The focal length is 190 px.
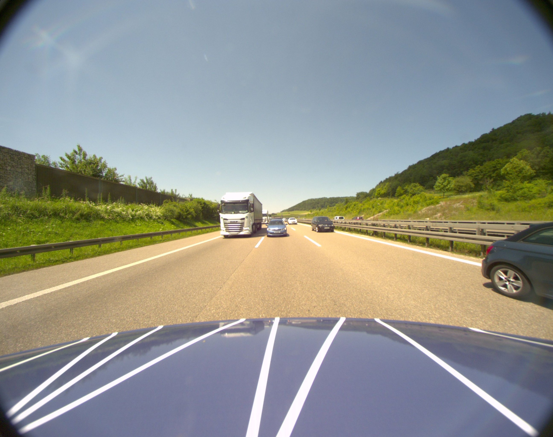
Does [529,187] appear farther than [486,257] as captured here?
Yes

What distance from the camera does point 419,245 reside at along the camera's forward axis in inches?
409

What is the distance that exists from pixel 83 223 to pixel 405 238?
69.3 ft

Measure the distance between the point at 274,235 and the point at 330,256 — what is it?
776 cm

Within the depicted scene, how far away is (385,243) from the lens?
37.1 feet

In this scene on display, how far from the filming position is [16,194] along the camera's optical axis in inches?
461

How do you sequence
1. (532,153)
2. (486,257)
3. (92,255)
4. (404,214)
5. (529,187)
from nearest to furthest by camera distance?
(486,257) < (92,255) < (529,187) < (404,214) < (532,153)

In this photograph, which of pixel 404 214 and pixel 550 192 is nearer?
pixel 550 192

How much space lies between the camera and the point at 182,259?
27.2 ft

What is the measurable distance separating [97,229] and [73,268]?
8.05 metres

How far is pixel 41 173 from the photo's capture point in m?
13.4

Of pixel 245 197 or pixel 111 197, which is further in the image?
pixel 111 197

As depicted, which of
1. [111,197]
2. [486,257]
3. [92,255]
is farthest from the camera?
[111,197]

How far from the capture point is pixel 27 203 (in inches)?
440

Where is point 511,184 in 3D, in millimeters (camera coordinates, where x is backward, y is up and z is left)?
(-29114, 5411, -35056)

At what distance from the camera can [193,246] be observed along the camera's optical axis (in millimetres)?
12182

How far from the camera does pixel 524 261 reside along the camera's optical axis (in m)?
3.17

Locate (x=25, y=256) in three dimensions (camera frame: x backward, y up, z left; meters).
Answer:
(-6.70, -1.23, 8.69)

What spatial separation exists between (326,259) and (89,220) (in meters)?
16.6

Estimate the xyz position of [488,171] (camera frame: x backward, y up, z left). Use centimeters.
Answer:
(-7908, 2000, -8590)

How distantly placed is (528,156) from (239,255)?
10984cm

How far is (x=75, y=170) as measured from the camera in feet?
60.2

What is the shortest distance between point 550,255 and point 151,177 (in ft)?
121
